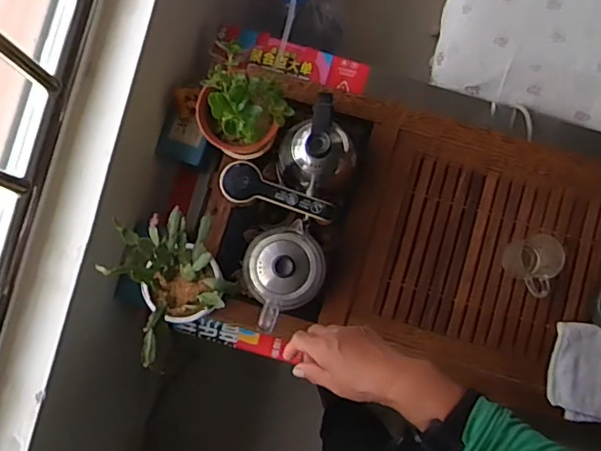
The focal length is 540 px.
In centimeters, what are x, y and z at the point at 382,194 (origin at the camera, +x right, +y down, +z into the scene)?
(14.5, -5.5, 95.1)

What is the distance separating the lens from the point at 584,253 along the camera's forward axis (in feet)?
3.052

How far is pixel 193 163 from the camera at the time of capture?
0.957m

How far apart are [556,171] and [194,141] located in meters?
0.637

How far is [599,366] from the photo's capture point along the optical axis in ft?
2.970

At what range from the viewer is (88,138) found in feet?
2.642

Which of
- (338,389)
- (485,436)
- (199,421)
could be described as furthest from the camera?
(199,421)

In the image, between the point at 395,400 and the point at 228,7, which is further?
the point at 228,7

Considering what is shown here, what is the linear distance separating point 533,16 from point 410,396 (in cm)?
87.2

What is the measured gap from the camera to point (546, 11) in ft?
3.471

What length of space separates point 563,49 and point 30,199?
98.0 centimetres

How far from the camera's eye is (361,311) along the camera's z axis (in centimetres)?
93.2

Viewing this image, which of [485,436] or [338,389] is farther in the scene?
[338,389]

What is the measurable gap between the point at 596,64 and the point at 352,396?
872mm

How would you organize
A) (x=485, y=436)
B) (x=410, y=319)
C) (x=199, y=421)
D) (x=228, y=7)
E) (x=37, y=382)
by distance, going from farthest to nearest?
(x=199, y=421), (x=228, y=7), (x=410, y=319), (x=37, y=382), (x=485, y=436)

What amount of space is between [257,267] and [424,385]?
34.5 cm

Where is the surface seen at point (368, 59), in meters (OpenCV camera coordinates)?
(0.263, -0.644, 2.086)

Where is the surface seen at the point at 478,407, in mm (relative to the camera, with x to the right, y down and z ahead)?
(164, 168, 493)

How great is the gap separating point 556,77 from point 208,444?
1.155 meters

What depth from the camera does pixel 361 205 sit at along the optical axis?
0.948m

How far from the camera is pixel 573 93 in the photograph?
104.8 cm

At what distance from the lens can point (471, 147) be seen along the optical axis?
3.120 ft

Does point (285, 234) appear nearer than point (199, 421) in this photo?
Yes
